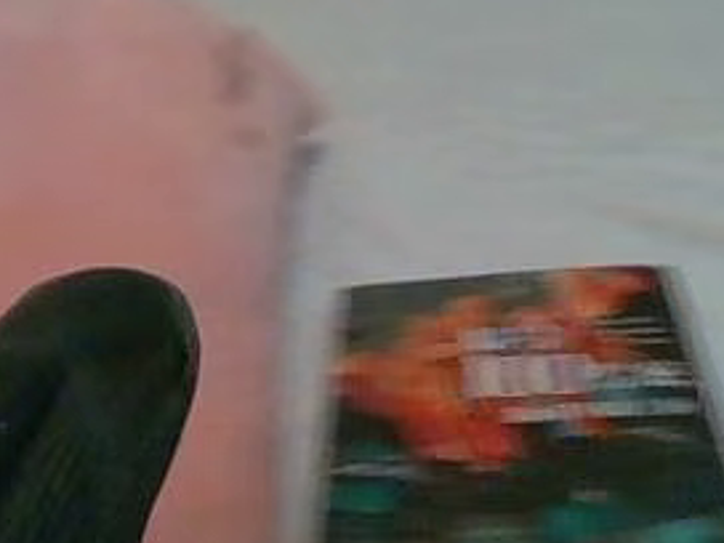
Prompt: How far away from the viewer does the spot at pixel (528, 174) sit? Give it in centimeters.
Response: About 58.0 cm

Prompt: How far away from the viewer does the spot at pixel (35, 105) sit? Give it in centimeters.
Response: About 37.8 cm

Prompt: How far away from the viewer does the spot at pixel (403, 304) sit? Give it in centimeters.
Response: About 46.8 cm

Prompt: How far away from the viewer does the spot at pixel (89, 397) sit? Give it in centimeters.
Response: About 8.1 cm

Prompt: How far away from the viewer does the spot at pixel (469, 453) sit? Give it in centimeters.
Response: About 39.2 cm

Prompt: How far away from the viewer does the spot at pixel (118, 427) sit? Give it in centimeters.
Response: About 8.6 cm

